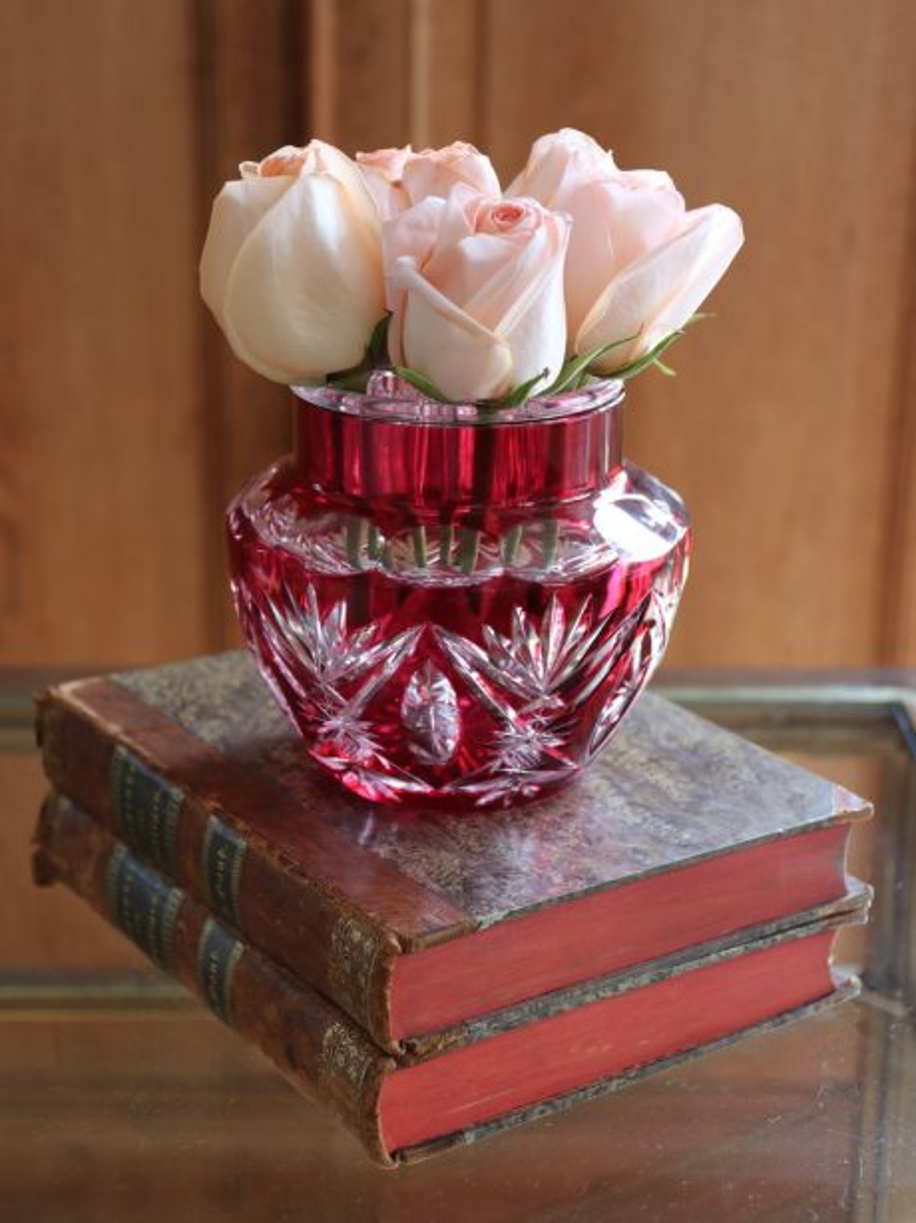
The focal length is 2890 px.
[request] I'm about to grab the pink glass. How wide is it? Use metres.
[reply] approximately 0.120 meters
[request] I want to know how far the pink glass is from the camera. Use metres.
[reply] approximately 0.763 meters
